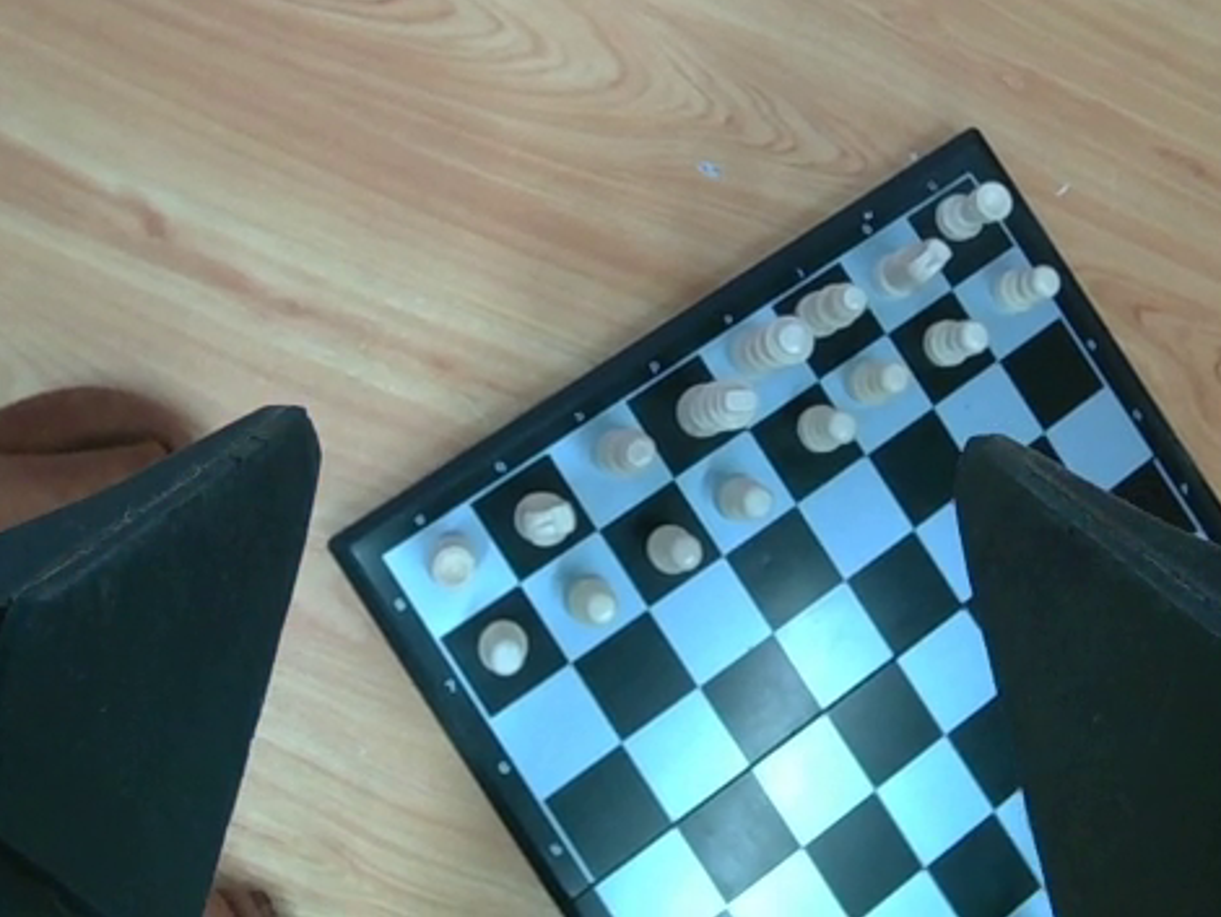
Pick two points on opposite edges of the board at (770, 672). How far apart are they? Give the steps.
Real span: about 27.7 cm
Edges: (515, 838), (1160, 421)
Apparent span = sqrt((1160 - 515)^2 + (838 - 421)^2) = 768 px
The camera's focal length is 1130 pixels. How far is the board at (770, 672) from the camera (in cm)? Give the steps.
Distance = focal length * real span / apparent span = 1130 * 27.7 / 768 = 40.8 cm
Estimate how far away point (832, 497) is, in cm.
39.6
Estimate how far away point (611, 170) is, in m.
0.416
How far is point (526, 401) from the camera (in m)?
0.398
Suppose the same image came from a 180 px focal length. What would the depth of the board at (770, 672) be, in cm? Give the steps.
Distance = focal length * real span / apparent span = 180 * 27.7 / 768 = 6.5 cm
